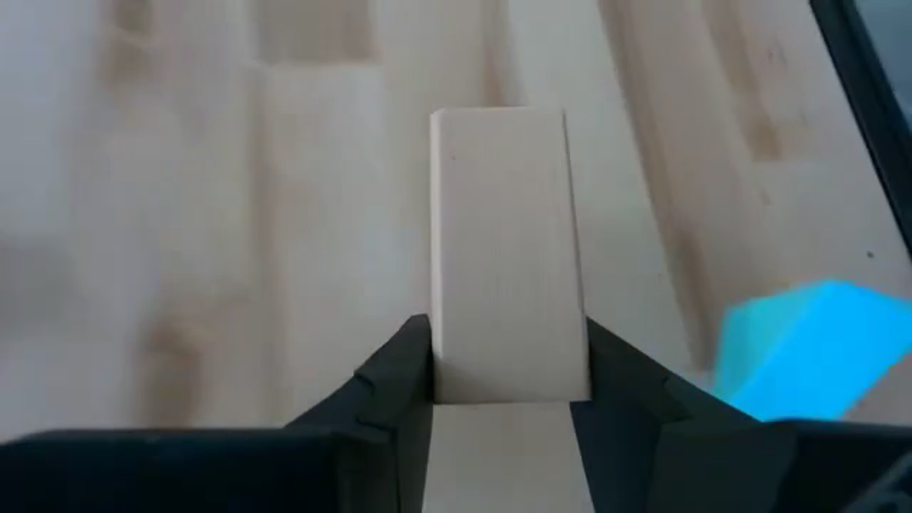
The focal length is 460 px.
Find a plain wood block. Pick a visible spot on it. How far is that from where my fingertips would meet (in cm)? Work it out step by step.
Where the fingertips would meet: pixel (501, 341), depth: about 11.0 cm
Plain wood block: pixel (510, 349), depth: about 8.1 cm
Forward = object depth - fingertip depth = 8.1 - 11.0 = -2.9 cm
Right of the fingertips: about -0.1 cm
Down from the fingertips: about -0.4 cm
Distance = sqrt(forward^2 + right^2 + down^2) = sqrt((-2.9)^2 + (-0.1)^2 + (-0.4)^2) = 2.9 cm
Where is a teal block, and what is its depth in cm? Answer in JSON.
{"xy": [815, 339], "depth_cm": 11.8}
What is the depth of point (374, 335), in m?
0.13
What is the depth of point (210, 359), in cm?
12.7
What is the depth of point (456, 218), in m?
0.08
